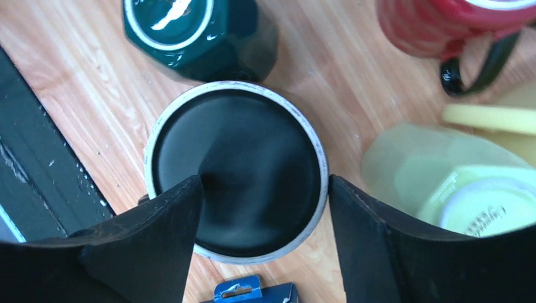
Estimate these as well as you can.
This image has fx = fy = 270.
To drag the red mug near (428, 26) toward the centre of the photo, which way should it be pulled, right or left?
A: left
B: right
A
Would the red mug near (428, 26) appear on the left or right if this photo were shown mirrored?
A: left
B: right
A
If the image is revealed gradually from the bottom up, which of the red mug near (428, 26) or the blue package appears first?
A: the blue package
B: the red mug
A
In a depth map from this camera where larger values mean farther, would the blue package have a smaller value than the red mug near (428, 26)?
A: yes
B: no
B
